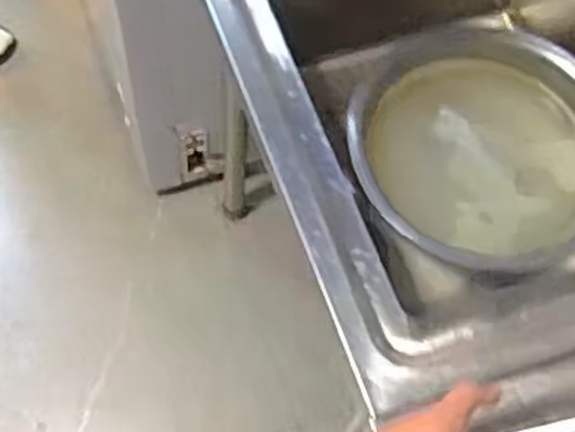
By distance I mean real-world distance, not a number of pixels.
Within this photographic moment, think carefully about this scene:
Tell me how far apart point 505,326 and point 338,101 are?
0.45m

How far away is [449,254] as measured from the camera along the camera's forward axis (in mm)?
1066

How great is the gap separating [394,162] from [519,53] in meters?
0.22

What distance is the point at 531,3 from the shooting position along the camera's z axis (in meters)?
1.22

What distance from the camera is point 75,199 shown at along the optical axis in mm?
1743

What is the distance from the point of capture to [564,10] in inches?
45.94

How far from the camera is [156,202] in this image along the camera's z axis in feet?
5.61

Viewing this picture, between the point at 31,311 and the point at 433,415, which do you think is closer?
the point at 433,415

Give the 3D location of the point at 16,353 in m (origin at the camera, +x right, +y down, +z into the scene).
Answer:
(-0.558, 0.283, 1.625)

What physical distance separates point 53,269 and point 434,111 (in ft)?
3.08

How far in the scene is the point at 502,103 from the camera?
3.667 feet

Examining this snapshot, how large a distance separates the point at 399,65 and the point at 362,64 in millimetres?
52

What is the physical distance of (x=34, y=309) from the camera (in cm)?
166.2

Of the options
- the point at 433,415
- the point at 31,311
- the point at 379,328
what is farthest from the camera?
the point at 31,311

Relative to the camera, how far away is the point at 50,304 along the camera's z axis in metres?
1.67

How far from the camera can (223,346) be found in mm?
1630

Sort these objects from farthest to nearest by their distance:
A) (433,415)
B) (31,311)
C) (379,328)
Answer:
1. (31,311)
2. (379,328)
3. (433,415)

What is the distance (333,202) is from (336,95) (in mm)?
338

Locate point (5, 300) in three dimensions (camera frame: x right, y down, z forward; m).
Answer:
(-0.598, 0.178, 1.666)

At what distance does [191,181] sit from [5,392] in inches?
22.45

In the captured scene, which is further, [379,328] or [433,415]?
[379,328]

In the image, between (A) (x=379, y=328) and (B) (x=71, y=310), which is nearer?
(A) (x=379, y=328)

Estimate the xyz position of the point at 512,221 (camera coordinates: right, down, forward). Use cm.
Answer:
(27.4, 0.6, 103.7)
